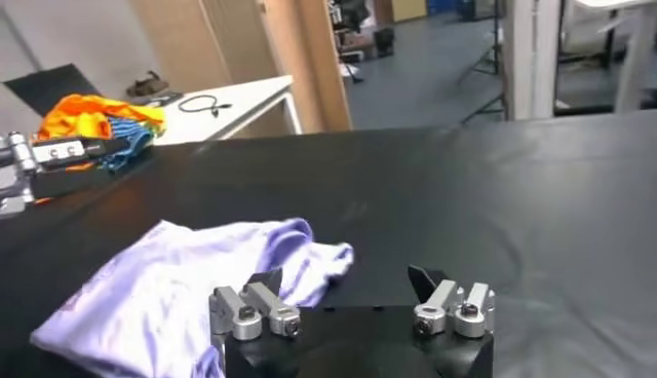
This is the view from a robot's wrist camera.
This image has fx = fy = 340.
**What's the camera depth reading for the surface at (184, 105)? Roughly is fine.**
Looks like 134 cm.

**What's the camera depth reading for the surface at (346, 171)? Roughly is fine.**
Looks like 53 cm.

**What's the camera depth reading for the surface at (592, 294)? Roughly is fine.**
Looks like 26 cm.

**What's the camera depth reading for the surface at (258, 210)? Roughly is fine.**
Looks like 50 cm.

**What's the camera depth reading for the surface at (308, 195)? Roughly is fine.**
Looks like 49 cm.

